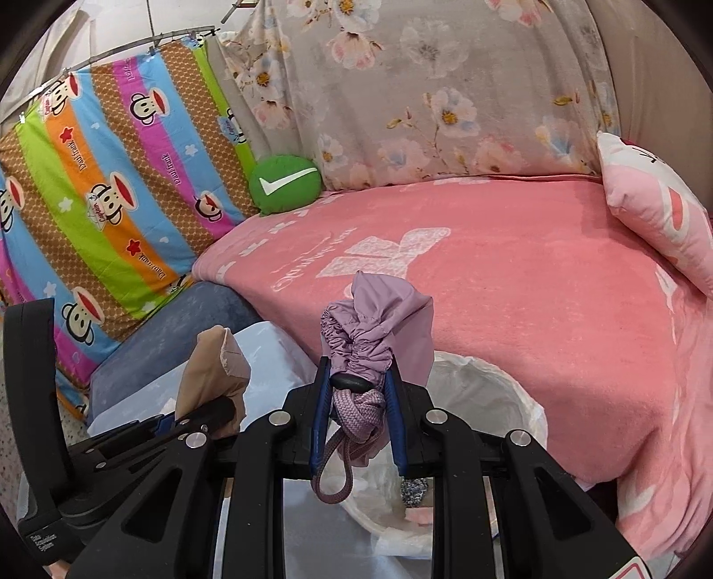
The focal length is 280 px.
(1) Report the depth value at point 472,99.
Solution: approximately 60.1 centimeters
(2) Looking at this photo, what's the depth of point 395,271?
Solution: approximately 50.7 centimeters
(3) For this image, determine the depth of point 205,103.
Solution: approximately 87.6 centimeters
(4) Where along the depth axis is point 252,91, counting from the camera?
Solution: approximately 92.5 centimeters
(5) From where the camera is, is point 251,168 the more distant one compared to point 186,119? (yes/no)
Solution: yes
(6) How far does the camera sit from point 422,449?
Solution: approximately 6.8 centimeters
(7) Point 252,91 and point 395,271: distance?
Solution: approximately 113.0 centimeters
